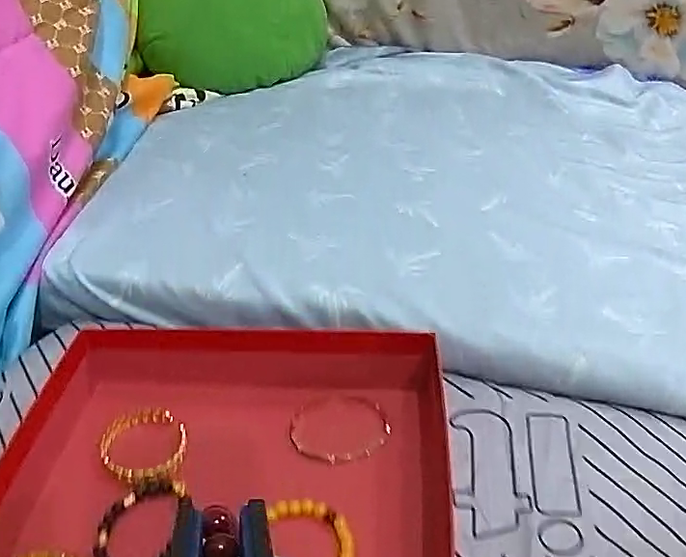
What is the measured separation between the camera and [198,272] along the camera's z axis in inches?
18.18

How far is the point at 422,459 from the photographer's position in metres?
0.341

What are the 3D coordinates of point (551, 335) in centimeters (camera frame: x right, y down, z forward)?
(14.6, 3.5, 39.8)

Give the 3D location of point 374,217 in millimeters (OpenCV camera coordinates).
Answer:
(29, -54, 534)

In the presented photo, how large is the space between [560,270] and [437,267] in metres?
0.103

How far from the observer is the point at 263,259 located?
0.474 meters

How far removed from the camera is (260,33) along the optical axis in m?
0.942

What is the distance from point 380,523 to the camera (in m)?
0.304

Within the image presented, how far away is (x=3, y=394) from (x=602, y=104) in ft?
3.004

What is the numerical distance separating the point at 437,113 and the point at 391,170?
0.756 feet

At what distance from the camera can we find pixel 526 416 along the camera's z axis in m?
0.371

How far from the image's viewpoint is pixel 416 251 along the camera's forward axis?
488 mm

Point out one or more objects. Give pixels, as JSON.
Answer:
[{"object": "red tray", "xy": [441, 500]}]

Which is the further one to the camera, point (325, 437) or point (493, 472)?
point (325, 437)

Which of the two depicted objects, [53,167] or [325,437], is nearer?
[325,437]

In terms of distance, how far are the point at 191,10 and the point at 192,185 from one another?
0.462 meters

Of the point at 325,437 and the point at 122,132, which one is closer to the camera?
the point at 325,437

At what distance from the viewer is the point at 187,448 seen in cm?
35.0
